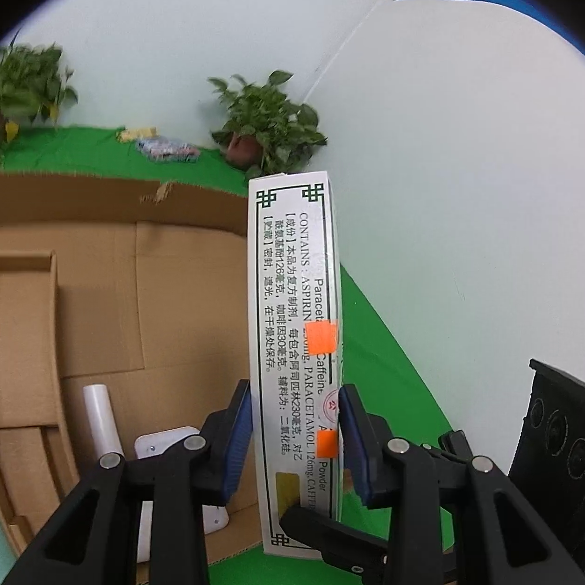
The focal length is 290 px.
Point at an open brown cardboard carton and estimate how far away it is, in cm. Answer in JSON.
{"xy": [98, 289], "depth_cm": 22.1}
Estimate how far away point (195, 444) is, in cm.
7.4
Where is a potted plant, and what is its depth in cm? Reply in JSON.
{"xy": [268, 121], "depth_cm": 70.1}
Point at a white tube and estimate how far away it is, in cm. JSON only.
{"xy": [100, 418], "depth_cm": 16.7}
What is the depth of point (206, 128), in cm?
79.4
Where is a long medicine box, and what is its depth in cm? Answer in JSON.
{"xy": [294, 345], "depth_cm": 10.9}
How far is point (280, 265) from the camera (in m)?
0.110
